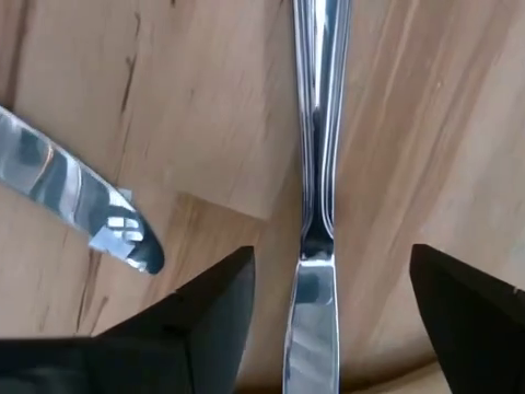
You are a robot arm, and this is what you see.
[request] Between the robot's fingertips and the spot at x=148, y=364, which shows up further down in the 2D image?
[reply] the spot at x=148, y=364
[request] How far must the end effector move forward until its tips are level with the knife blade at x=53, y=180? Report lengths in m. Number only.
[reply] 0.013
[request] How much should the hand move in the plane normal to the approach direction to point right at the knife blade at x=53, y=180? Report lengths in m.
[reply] 0.093 left, 0.021 up
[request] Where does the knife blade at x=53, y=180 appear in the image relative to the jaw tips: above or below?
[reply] above
